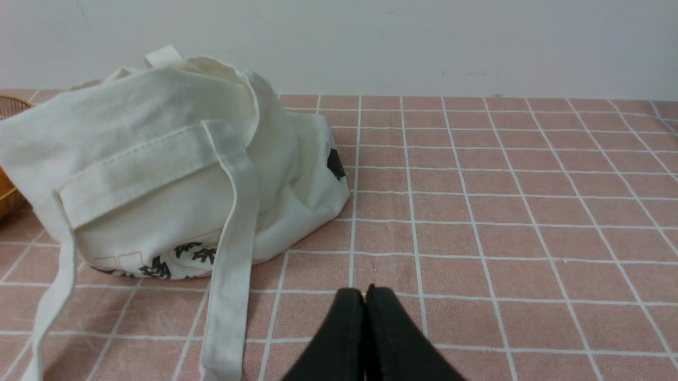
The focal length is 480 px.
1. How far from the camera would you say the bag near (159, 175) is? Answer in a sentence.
The depth is 10.5 inches.
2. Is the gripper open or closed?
The gripper appears to be closed.
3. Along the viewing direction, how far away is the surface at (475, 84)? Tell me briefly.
21.0 inches, roughly.
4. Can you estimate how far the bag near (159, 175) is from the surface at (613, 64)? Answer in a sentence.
That's roughly 18.8 inches.
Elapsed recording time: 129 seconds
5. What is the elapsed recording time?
129 seconds
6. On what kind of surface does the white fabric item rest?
A tiled surface
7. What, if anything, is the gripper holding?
Nothing
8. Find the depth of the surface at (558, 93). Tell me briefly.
About 21.0 inches.
